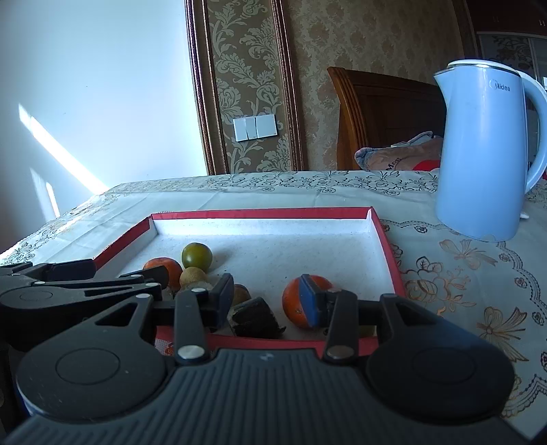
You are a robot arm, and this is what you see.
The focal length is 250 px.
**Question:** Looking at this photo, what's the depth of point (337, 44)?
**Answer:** About 1.042 m

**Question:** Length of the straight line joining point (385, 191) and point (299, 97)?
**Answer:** About 0.782 m

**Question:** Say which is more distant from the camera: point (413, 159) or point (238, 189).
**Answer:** Point (413, 159)

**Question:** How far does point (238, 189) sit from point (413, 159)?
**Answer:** About 0.807 m

